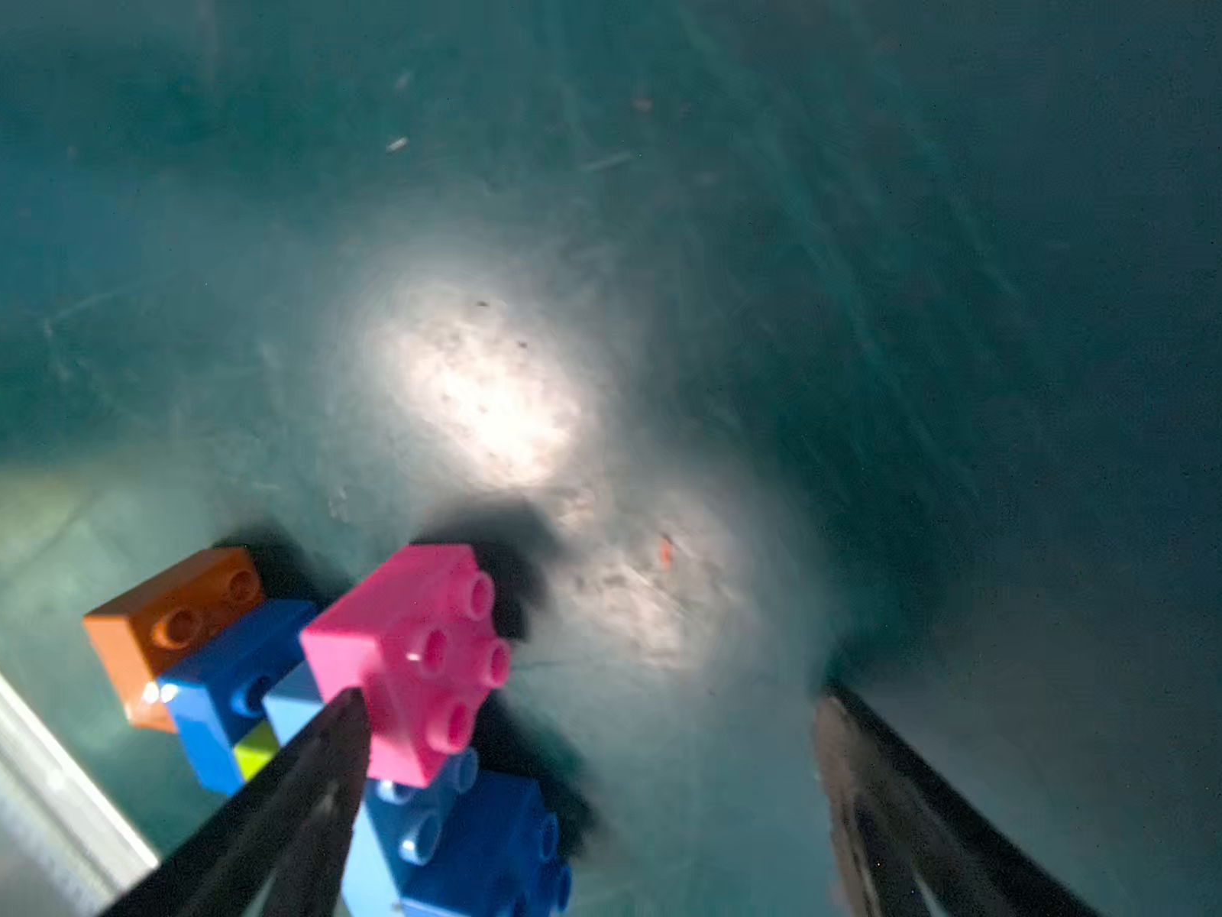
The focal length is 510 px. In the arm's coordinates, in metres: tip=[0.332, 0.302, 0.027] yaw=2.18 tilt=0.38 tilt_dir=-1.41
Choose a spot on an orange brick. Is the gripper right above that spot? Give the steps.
Orange brick: pixel (150, 628)
Where the gripper would land: (630, 673)
Error right in the picture ≈ -0.110 m
Error up in the picture ≈ 0.001 m
Picture right, in the arm's axes = (cos(yaw), sin(yaw)) = (cos(2.18), sin(2.18)) = (-0.572, 0.820)
Picture up, in the arm's axes = (-sin(yaw), cos(yaw)) = (-0.820, -0.572)
Move = error right × picture right + error up × picture up = -0.110 × (-0.572, 0.820) + 0.001 × (-0.820, -0.572) = (0.062, -0.091) m
Goal = tip + move = (0.332, 0.302) + (0.062, -0.091) = (0.394, 0.211) m
Length of the move = √(0.062² + (-0.091)²) = 0.110 m
Lined up (within 0.02 m)? 0.110 ≥ 0.02, so no
